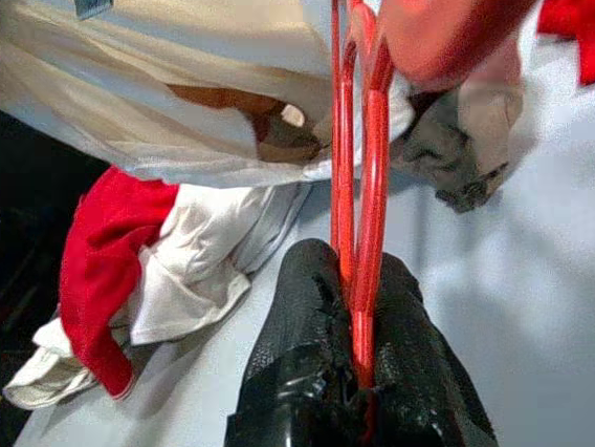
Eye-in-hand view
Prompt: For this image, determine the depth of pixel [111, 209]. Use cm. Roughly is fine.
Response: around 45 cm

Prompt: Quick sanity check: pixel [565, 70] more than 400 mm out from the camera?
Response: no

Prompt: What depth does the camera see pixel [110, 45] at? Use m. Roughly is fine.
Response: around 0.21 m

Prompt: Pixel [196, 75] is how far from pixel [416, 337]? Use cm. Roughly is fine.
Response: around 20 cm

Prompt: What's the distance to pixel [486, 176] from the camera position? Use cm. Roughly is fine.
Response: around 20 cm

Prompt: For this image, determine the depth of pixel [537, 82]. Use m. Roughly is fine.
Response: around 0.21 m

